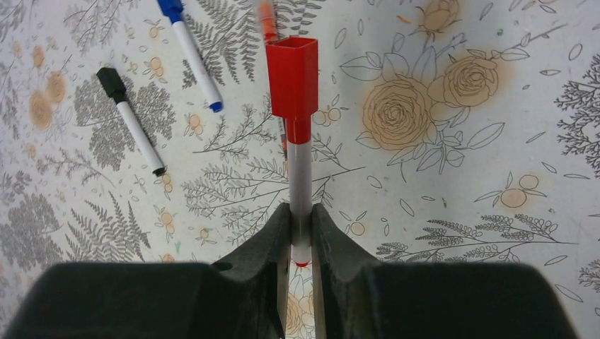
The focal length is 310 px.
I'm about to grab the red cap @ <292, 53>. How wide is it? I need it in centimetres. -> 1.5
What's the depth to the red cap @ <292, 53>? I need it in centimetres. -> 9.1
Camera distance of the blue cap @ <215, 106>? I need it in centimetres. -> 22.2
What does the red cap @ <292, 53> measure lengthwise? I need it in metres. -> 0.035
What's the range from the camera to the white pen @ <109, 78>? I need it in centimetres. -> 25.8
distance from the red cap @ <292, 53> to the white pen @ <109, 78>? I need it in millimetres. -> 237
